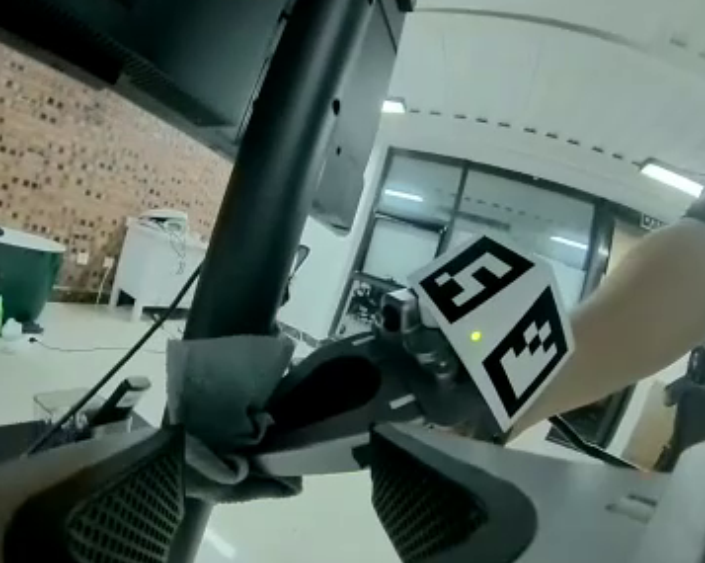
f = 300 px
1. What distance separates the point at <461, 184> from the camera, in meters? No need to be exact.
3.63 meters
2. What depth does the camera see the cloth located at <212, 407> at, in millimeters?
127 millimeters
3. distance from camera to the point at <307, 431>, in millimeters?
145 millimeters
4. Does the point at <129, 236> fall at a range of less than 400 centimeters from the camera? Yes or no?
yes
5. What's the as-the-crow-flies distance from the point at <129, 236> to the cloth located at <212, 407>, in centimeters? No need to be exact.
279 centimeters
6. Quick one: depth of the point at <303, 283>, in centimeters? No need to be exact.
364 centimeters
